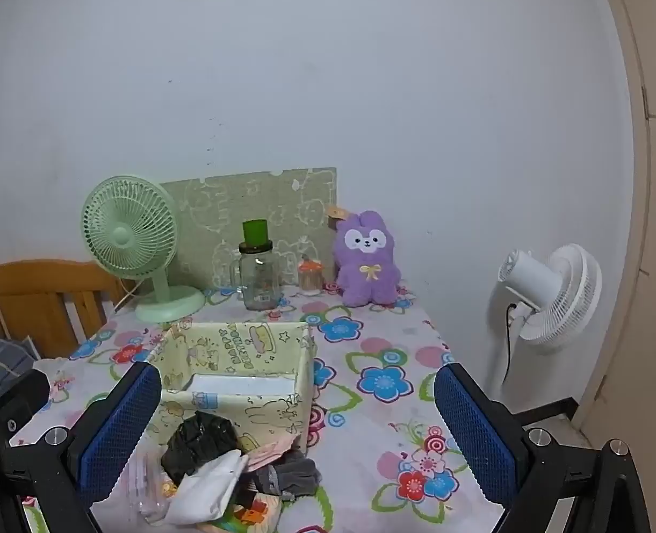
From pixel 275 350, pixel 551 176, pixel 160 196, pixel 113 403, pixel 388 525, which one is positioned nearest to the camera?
pixel 113 403

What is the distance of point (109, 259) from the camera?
21.77 inches

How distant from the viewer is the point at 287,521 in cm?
24.5

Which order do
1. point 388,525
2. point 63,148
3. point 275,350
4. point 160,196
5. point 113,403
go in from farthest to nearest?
point 63,148 → point 160,196 → point 275,350 → point 388,525 → point 113,403

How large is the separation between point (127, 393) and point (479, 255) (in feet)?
2.941

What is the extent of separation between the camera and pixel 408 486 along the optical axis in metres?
0.281

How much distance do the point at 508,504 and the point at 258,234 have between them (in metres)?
0.639

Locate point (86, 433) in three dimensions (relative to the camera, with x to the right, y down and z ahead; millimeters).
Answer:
(-60, 43, 59)

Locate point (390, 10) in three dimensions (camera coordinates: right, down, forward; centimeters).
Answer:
(17.0, -62.4, 62.1)

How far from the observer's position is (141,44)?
0.595 m

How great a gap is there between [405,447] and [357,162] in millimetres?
612

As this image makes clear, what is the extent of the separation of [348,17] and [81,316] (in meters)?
1.106

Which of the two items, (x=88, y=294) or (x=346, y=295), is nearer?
(x=346, y=295)

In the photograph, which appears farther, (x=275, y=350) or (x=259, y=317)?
(x=259, y=317)

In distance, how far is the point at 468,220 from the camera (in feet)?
2.643

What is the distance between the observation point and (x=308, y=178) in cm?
75.3

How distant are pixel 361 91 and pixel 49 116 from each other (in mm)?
866

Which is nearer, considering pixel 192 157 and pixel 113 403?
pixel 113 403

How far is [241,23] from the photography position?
612 millimetres

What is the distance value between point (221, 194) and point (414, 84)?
0.540m

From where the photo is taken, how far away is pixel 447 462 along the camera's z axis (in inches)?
11.94

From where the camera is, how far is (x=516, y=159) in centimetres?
76.0

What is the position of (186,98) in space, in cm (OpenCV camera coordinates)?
(-32.8, -40.5, 66.4)
